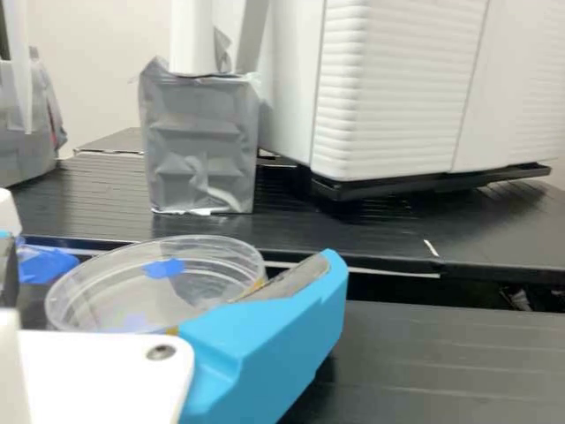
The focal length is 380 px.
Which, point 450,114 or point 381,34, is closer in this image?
point 381,34

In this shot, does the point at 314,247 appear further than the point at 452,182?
No

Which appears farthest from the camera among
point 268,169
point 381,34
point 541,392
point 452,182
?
point 268,169

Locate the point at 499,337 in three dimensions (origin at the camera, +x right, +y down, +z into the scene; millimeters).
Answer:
(98, 58, 179)

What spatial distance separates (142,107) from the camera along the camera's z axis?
0.30 meters

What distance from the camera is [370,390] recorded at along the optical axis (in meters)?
0.14

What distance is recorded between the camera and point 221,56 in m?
0.35

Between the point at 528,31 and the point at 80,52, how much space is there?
0.79 metres

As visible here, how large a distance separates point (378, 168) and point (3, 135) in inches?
13.40

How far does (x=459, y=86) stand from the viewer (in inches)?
12.88

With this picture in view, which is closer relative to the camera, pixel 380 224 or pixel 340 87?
pixel 340 87

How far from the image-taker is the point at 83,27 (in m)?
0.78

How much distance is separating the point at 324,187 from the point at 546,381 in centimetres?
20.4

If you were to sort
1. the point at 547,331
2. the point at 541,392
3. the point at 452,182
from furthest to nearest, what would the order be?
the point at 452,182, the point at 547,331, the point at 541,392

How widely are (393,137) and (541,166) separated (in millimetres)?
275

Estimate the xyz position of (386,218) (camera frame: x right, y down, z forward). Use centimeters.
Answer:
(8.9, 0.6, 34.3)

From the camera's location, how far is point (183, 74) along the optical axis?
28.5cm

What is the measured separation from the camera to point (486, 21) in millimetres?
317

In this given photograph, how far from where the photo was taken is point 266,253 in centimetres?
27.7

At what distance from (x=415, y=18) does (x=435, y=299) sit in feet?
0.67

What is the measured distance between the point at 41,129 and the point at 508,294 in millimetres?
460

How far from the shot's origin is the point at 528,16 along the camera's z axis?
0.34 metres

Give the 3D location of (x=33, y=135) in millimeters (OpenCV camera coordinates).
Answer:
(-257, -78, 396)
